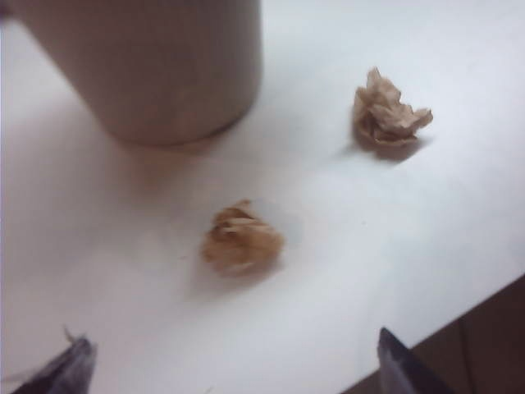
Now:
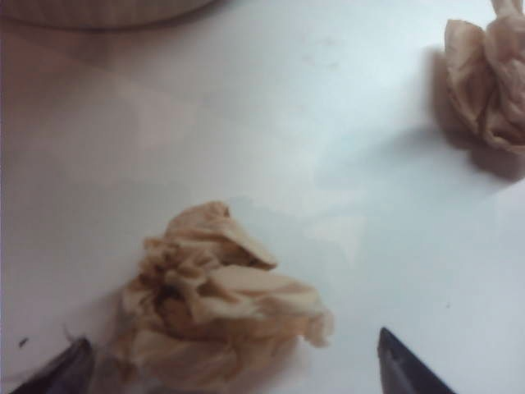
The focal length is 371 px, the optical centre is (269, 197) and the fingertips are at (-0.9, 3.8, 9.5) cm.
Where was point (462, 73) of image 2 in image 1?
[360, 115]
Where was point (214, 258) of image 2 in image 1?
[231, 215]
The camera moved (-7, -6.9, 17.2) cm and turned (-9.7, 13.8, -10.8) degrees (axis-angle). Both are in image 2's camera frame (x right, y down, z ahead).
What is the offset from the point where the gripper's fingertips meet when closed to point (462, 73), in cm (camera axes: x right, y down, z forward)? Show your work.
In image 1: (360, 115)
Lens distortion: small
Corrected for the turn = (360, 115) rotated by (9.7, -13.8, 10.8) degrees = (291, 61)
Shift in x = 291 - 462 = -171 px
Pixels from centre = 291 - 269 = 22 px
Depth = (focal length * move right - pixels from centre * move ahead) / shift = (371 * (-7) - 22 * 17.2) / (-171) = (-2597 - 378.4) / (-171) = -2975.4 / (-171) = 17.4 cm
Right of the camera = (x - centre x) * depth / focal length = (462 - 269) * 17.4 / 371 = 9.1 cm
Down from the camera = (y - centre y) * depth / focal length = (73 - 197) * 17.4 / 371 = -5.8 cm
From the fingertips = (right, down, depth) - fingertips = (9.1, -5.8, 17.4) - (-0.9, 3.8, 9.5) = (10.0, -9.6, 7.9) cm
Is that point where the fingertips would close? no
